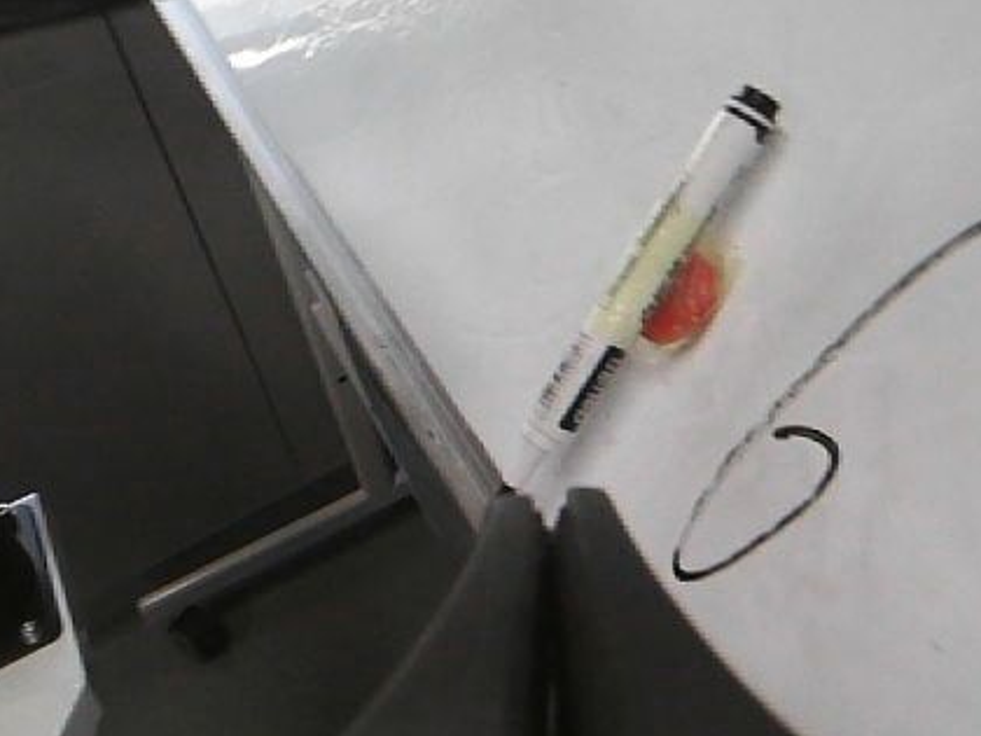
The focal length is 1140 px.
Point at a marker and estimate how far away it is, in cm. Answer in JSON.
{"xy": [732, 143], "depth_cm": 32.2}
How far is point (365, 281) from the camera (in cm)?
45.8
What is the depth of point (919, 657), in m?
0.265
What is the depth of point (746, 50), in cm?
35.3
